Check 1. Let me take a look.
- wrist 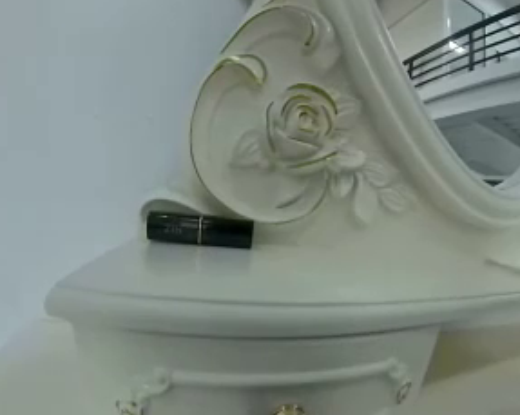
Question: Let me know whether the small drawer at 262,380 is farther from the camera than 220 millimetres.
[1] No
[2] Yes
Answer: 1

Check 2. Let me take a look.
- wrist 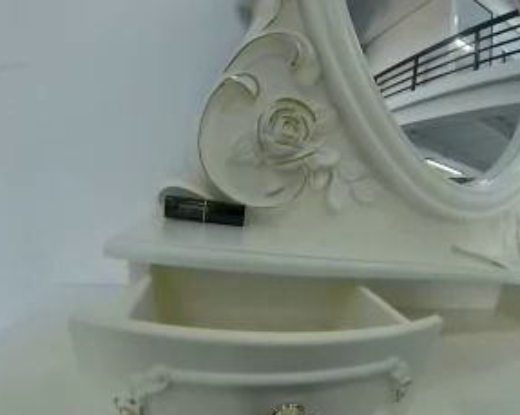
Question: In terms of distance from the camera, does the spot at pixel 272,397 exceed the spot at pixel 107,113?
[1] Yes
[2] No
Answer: 2

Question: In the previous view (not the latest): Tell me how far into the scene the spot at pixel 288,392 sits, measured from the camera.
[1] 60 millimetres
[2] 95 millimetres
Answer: 2

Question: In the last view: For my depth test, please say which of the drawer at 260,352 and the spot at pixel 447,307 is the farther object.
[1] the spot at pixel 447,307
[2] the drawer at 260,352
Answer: 1

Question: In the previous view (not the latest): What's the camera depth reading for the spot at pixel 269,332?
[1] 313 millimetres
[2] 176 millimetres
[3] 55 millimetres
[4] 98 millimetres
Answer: 4

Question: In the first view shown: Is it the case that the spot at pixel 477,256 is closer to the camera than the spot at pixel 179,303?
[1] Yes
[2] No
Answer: 2

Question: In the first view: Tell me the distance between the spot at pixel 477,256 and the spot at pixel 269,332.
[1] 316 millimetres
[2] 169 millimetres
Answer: 1

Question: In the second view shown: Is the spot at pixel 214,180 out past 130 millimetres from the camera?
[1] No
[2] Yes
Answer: 2

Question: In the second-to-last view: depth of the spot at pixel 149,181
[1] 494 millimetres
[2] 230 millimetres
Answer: 2

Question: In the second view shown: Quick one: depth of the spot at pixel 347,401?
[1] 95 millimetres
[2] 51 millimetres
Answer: 1

